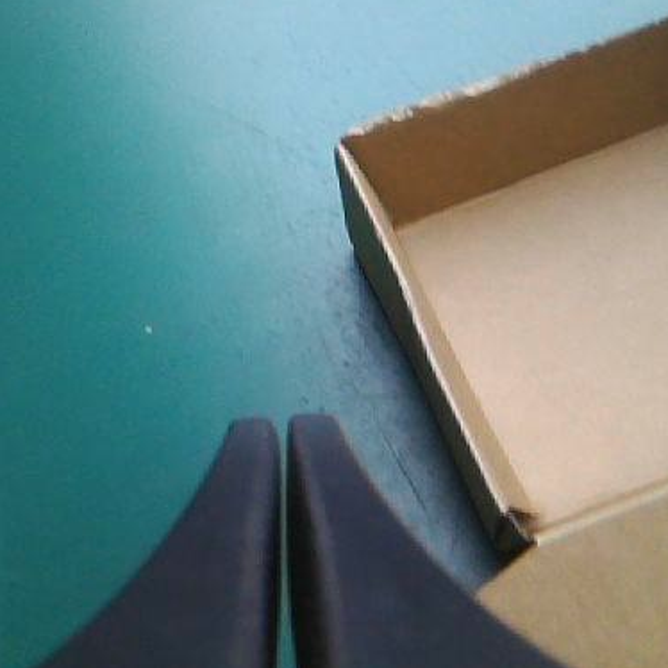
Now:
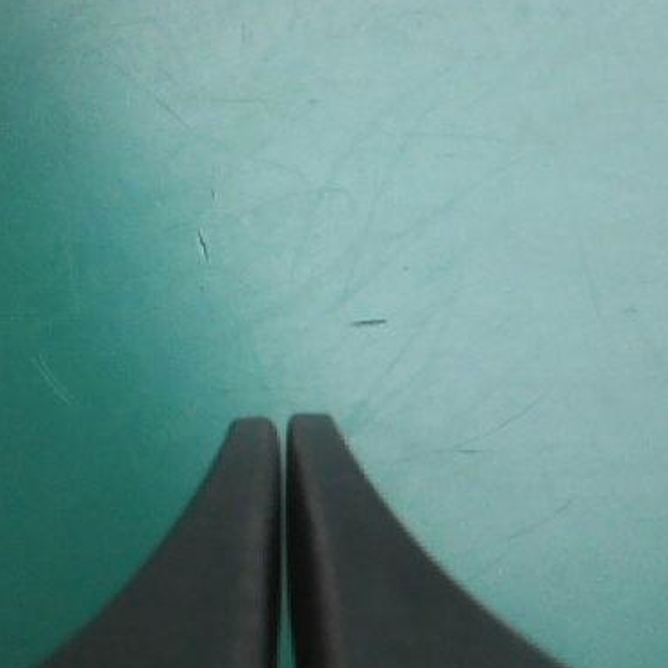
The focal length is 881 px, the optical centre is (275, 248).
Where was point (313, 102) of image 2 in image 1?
hidden
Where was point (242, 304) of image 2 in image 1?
out of view
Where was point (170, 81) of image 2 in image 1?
hidden
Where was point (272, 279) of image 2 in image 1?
out of view
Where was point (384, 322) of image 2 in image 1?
out of view
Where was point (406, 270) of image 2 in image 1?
out of view
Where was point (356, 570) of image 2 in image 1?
on the gripper
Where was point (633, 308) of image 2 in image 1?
out of view
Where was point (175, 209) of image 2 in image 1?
out of view
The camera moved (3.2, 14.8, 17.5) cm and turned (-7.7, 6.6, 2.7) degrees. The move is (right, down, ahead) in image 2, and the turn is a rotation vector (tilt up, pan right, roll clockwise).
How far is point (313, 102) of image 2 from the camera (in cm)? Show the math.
In image 1: hidden, so can't triangulate
Depth by eye ~ 25.1 cm
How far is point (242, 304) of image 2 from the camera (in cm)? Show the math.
In image 1: out of view, so can't triangulate
Depth by eye ~ 23.5 cm
